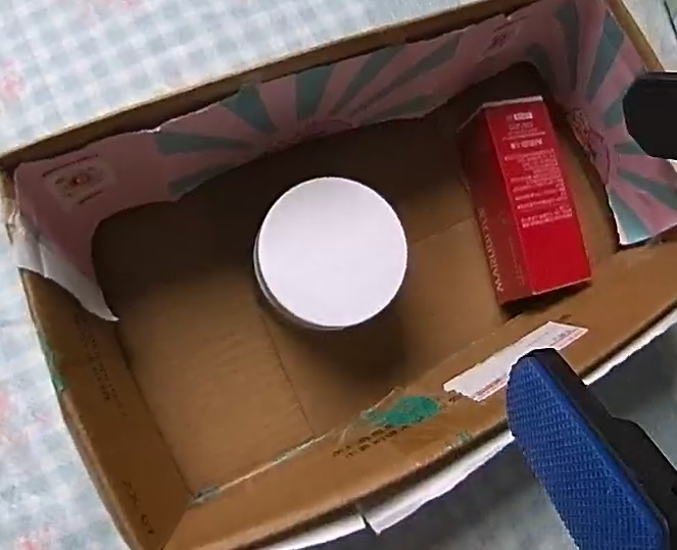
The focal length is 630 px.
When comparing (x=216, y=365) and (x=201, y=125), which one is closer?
(x=201, y=125)

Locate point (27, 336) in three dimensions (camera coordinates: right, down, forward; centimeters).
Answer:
(-16.1, 3.7, 30.1)

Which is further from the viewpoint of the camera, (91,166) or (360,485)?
(91,166)

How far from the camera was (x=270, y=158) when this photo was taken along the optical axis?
337 millimetres

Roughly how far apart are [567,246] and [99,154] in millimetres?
240

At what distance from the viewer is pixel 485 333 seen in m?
0.353

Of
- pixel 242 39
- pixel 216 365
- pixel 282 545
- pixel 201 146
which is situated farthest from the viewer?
pixel 242 39

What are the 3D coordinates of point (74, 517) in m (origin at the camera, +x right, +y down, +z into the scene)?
(-0.132, 0.133, 0.292)

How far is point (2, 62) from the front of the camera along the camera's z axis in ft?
1.039

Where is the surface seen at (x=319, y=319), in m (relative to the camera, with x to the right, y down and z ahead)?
(-0.008, 0.020, 0.280)

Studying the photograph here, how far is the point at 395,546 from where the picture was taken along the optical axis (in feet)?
1.060

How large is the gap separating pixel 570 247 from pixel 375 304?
11.8cm

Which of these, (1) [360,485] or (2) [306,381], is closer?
(1) [360,485]

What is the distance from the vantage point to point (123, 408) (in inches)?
10.23

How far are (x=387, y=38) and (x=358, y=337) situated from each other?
156 mm

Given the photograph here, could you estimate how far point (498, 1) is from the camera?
0.905 ft

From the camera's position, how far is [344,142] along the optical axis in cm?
34.8

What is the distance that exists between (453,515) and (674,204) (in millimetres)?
208

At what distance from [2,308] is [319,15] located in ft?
0.827

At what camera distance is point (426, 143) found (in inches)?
14.12

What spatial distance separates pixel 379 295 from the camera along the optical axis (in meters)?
0.287

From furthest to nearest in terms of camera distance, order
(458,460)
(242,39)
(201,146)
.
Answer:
(242,39) → (201,146) → (458,460)

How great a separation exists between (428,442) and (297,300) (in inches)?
3.36
